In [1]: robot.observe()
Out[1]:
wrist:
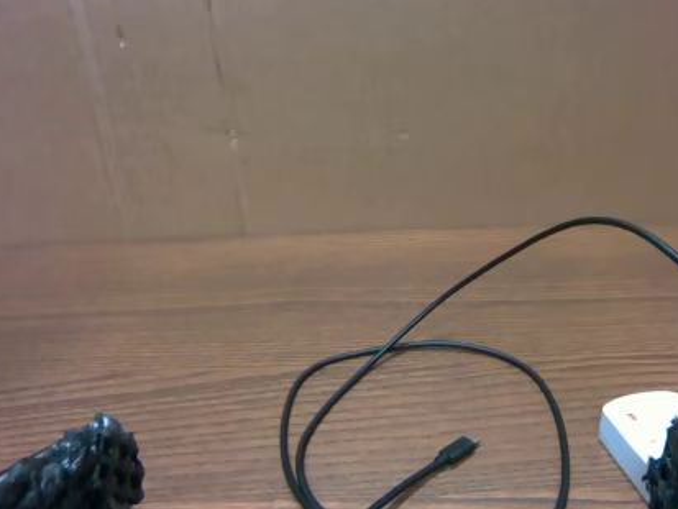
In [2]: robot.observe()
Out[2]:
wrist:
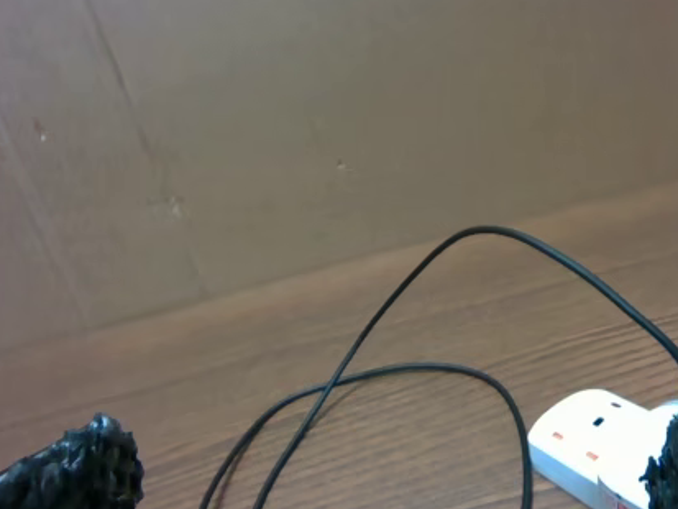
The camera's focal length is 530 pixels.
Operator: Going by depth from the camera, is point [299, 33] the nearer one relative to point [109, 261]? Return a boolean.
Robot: true
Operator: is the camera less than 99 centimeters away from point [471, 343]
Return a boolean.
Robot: true
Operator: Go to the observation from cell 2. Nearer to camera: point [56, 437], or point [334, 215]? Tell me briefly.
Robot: Should be point [56, 437].
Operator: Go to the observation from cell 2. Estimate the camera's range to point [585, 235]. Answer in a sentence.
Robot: I'd estimate 53.3 centimeters.
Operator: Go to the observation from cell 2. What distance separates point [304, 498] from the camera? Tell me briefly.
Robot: Maybe 33.6 centimeters.
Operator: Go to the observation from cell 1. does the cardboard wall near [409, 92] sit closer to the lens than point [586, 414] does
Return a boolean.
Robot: false
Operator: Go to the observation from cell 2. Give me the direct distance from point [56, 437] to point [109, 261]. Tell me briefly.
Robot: Around 22.0 centimeters.
